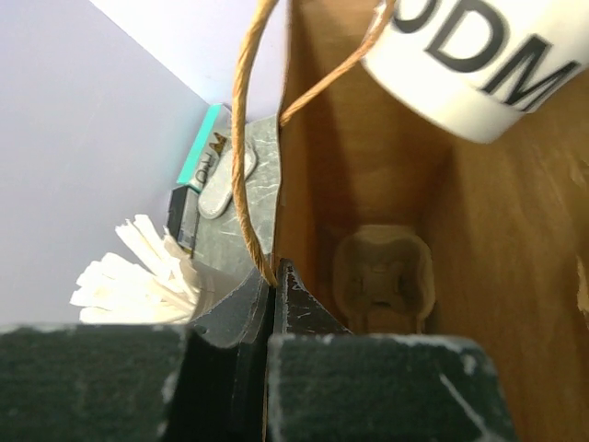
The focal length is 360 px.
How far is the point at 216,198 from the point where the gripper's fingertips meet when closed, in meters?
0.551

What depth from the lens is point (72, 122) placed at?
0.566m

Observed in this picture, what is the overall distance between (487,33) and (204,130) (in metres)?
0.707

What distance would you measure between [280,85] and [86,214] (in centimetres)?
41.3

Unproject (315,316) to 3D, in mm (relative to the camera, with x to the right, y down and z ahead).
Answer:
(5, 22, 86)

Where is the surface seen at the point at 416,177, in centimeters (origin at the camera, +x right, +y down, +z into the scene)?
(10.4, -3.9, 30.5)

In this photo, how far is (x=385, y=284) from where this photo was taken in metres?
0.369

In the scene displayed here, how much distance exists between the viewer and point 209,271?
425mm

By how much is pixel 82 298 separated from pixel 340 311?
0.935 feet

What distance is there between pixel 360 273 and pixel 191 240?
403mm

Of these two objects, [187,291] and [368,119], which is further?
[187,291]

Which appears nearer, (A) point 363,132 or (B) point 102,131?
(A) point 363,132

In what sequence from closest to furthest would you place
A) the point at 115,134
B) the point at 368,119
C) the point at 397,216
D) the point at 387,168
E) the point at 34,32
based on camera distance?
the point at 368,119, the point at 387,168, the point at 397,216, the point at 34,32, the point at 115,134

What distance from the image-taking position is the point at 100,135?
60.4cm

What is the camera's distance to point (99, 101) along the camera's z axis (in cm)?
60.1

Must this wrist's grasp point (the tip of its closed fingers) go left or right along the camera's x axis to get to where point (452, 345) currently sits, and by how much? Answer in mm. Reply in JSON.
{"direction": "right", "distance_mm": 21}

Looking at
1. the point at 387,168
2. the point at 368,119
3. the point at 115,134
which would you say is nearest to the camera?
the point at 368,119

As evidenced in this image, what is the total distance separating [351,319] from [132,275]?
236mm

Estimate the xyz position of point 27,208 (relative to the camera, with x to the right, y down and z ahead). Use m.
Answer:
(-0.386, -0.021, 0.516)

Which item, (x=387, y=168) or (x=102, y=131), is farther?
(x=102, y=131)

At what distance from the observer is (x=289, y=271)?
0.124 m

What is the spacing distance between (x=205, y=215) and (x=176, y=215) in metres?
0.056

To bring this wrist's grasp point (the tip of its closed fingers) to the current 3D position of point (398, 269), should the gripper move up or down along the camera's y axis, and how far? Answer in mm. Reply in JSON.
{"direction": "down", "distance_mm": 29}

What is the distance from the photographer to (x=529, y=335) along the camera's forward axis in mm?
179

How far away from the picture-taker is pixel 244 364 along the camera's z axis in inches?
2.10

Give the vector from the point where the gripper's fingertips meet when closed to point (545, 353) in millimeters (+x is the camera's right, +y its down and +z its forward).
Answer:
(123, 43, 16)

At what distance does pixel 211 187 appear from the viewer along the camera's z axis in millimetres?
701
